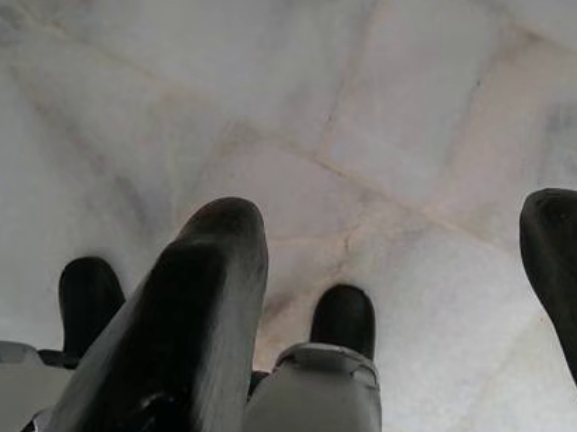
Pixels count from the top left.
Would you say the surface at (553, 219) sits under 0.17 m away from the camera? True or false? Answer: true
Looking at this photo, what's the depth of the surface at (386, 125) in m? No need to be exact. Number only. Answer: 0.66
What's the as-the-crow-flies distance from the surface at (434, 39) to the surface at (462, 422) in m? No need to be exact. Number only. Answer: 0.45
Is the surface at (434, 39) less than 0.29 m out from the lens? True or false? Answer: false
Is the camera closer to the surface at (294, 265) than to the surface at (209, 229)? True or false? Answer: false
